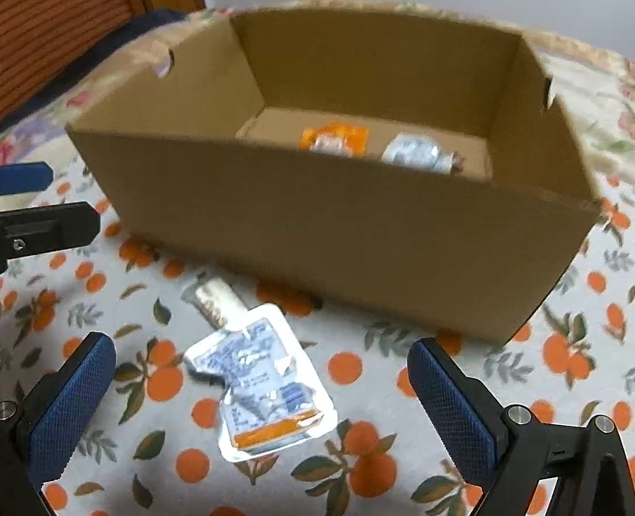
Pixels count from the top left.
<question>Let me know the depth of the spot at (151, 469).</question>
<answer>6.5 inches.</answer>
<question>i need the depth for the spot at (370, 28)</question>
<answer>11.2 inches.</answer>
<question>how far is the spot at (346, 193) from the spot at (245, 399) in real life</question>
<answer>4.9 inches.</answer>
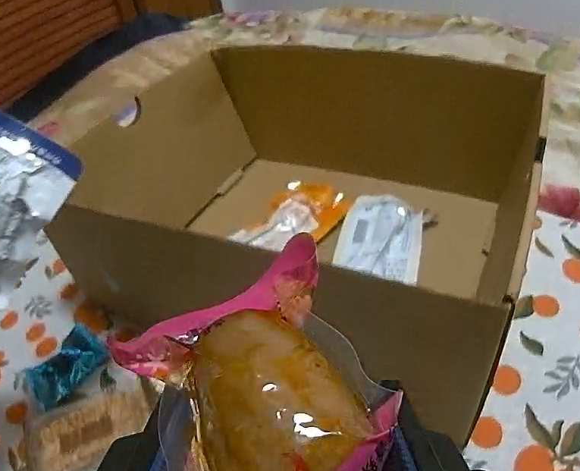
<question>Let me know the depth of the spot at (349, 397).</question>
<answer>3.6 inches.</answer>
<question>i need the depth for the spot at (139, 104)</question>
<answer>14.5 inches.</answer>
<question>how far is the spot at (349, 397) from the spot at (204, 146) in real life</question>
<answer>14.6 inches.</answer>
